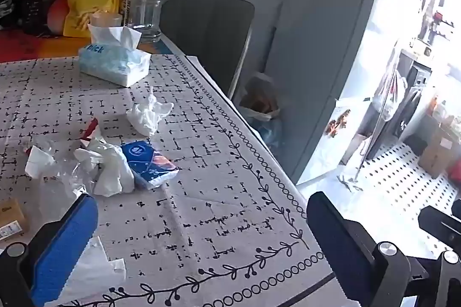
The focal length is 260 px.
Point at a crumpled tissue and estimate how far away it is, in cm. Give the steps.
Location: (149, 116)
Opposite edges: (135, 103), (160, 121)
Apparent size = sqrt((160 - 135)^2 + (121 - 103)^2) = 31 px
Real size ≈ 4.9 cm
Depth = focal length * real size / apparent size = 260 * 4.9 / 31 = 41.1 cm
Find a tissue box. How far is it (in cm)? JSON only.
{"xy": [115, 58], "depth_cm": 50.2}
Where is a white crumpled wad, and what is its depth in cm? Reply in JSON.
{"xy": [107, 167], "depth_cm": 28.1}
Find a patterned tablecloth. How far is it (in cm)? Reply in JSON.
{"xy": [208, 148], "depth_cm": 40.2}
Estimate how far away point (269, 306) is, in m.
0.21
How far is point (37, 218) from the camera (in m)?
0.24
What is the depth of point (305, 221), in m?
0.31
